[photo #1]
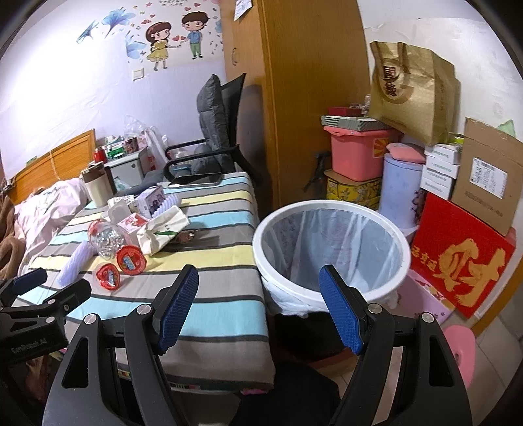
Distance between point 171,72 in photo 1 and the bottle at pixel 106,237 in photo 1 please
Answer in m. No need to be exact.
1.39

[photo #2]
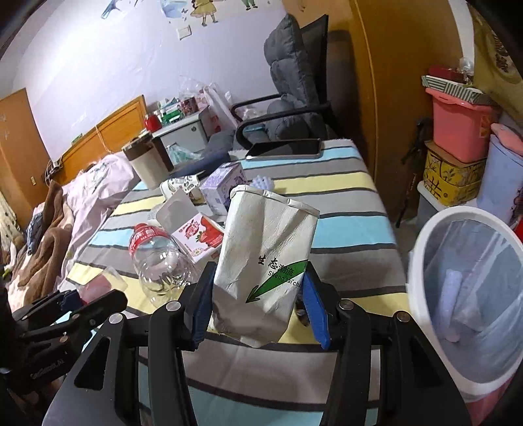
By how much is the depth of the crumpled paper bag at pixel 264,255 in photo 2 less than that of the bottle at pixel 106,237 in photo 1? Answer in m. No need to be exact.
0.16

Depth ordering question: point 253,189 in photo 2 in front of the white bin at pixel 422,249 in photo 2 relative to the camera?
yes

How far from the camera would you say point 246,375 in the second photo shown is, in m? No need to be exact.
0.13

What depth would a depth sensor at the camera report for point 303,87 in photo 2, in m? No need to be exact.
0.45

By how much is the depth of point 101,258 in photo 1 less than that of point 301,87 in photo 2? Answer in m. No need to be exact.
0.17

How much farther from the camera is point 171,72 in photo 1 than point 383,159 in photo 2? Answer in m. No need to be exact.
0.49

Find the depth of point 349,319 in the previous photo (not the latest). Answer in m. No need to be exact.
0.07

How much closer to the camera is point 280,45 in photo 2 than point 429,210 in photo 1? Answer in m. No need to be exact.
0.08

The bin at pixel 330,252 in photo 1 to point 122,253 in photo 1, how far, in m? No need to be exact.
0.37

